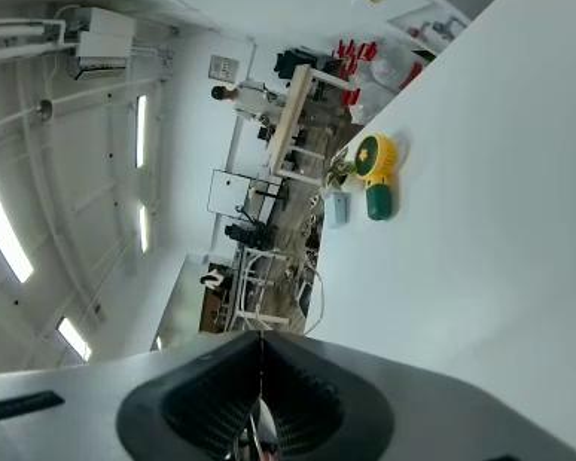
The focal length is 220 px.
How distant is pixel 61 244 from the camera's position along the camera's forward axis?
2.57 meters

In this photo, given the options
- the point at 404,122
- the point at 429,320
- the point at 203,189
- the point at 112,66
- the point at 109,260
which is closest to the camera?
the point at 429,320

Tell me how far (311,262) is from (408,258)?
231.5 cm

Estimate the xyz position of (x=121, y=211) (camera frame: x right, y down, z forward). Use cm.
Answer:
(-372.7, -38.6, 424.9)

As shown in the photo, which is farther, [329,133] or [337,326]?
[329,133]

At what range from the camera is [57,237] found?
94.79 inches

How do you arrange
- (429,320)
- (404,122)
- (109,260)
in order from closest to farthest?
(429,320)
(404,122)
(109,260)

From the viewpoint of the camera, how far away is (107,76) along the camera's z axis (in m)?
2.10

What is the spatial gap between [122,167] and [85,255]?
1958mm

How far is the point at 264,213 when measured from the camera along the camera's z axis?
5338 mm

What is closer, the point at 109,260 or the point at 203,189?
the point at 109,260

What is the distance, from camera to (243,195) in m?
5.28

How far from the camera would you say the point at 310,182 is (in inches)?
91.58

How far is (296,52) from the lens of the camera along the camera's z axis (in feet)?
12.02

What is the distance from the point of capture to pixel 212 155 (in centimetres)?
501.1

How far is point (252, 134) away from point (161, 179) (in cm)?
261.5

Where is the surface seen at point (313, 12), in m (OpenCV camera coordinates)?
(0.253, -1.770, 1.383)

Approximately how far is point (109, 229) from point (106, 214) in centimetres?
38.0

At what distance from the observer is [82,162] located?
2.73 meters

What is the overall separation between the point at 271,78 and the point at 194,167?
277.6 cm

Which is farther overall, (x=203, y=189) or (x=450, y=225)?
(x=203, y=189)

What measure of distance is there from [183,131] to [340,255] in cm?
541.9

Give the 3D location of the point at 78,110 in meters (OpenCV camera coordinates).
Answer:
(-3.087, -1.769, 2.243)
